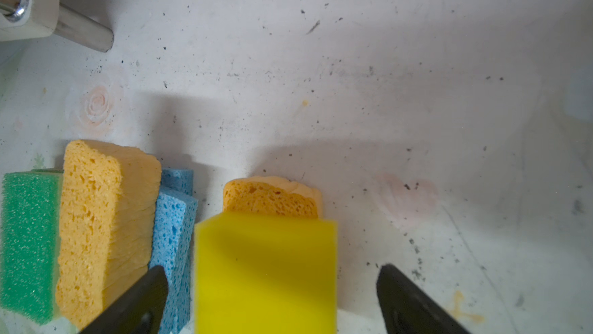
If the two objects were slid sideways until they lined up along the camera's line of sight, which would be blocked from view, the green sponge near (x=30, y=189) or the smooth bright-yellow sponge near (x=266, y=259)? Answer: the green sponge
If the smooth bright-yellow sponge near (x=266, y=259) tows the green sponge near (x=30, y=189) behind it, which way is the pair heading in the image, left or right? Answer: right
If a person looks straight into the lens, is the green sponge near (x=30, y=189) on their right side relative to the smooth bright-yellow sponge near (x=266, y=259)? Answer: yes
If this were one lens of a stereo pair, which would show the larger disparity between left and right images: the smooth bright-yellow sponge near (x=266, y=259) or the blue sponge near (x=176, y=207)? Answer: the smooth bright-yellow sponge
